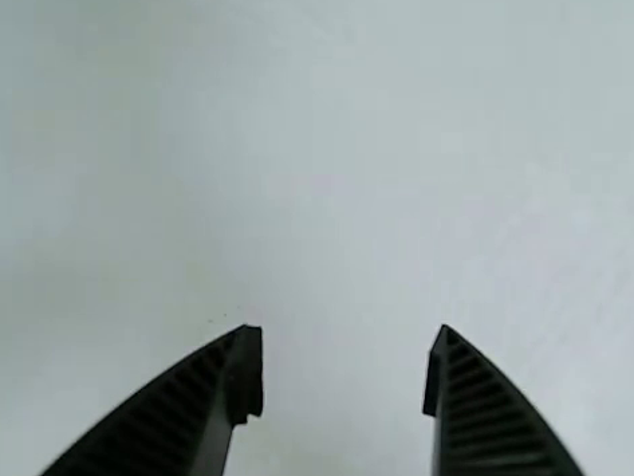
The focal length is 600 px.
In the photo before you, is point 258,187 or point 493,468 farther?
point 258,187

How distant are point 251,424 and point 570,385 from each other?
5.21 inches

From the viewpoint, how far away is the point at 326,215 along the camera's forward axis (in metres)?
0.252

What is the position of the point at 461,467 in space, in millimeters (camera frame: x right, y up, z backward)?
(21, -34, -89)

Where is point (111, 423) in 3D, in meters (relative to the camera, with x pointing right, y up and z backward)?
(-0.034, -0.031, -0.098)

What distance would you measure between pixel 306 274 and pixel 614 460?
0.144 meters

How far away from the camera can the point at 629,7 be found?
0.235 meters

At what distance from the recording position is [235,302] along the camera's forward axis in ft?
0.845

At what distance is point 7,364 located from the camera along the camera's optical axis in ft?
0.882

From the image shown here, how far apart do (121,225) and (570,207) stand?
0.607 feet

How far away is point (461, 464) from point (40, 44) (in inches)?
9.81

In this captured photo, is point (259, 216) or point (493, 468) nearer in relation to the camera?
point (493, 468)

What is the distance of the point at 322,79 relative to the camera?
24.8 cm

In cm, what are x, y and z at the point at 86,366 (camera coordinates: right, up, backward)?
(-10.3, -5.8, -26.5)

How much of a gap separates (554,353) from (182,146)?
0.174 meters

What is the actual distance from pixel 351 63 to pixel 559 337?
0.450 feet

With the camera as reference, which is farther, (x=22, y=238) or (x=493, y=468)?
(x=22, y=238)

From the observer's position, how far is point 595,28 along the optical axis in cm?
23.7

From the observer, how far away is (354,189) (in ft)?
0.820

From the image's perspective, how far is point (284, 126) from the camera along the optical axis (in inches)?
9.90

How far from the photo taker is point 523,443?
0.094 m
